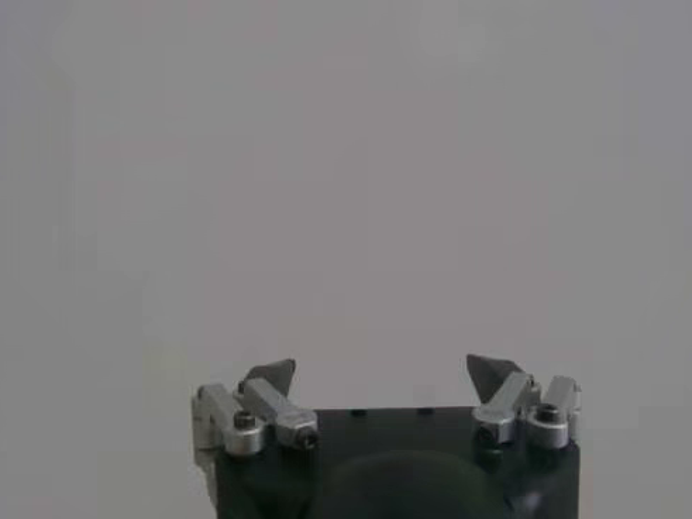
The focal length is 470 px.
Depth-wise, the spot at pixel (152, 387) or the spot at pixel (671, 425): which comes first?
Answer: Pretty sure it's the spot at pixel (671, 425).
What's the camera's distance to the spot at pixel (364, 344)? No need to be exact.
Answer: 44 cm, roughly.
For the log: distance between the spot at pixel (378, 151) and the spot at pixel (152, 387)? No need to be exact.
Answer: Around 33 cm, point to point.
